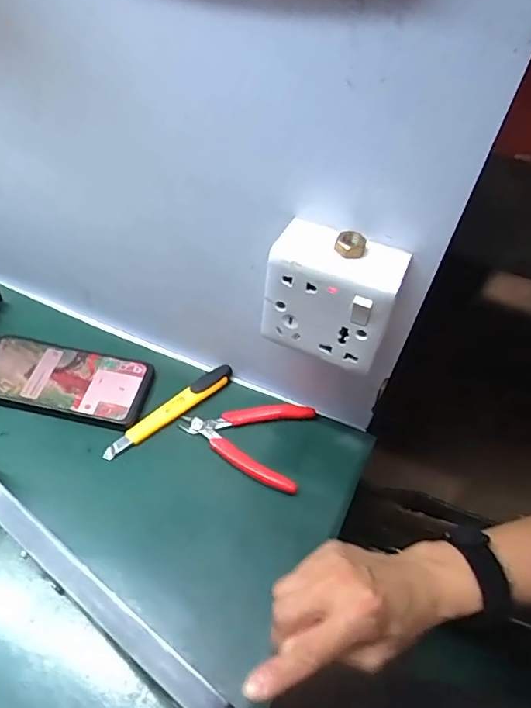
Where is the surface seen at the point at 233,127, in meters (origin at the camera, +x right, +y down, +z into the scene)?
(-0.021, -0.147, 0.341)

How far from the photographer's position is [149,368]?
0.52 meters

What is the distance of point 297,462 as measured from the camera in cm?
47.2

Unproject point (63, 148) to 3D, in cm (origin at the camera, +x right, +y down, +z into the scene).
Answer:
(-15.7, -15.9, 40.2)

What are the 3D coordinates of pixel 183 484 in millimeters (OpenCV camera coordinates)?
(-73, 116, 453)

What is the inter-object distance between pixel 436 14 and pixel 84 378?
0.40m

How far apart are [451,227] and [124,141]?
0.770 ft

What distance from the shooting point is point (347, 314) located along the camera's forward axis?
353 millimetres

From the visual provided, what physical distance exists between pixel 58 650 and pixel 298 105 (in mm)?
401

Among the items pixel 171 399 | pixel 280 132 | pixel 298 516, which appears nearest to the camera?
pixel 280 132

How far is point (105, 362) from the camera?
0.52 meters

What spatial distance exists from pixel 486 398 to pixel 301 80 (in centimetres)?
70.1

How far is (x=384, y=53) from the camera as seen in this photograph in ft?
0.90

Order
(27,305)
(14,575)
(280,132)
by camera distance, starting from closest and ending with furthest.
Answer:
(280,132), (14,575), (27,305)

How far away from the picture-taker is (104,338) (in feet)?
1.80

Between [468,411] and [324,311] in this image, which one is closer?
[324,311]

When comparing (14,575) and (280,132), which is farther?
(14,575)

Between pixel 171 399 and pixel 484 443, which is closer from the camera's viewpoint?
pixel 171 399

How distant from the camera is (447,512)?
653 mm

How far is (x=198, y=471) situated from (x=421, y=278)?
0.819 ft

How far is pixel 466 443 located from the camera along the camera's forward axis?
35.52 inches

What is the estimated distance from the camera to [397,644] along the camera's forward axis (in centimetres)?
33.3

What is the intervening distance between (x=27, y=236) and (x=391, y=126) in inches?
14.49
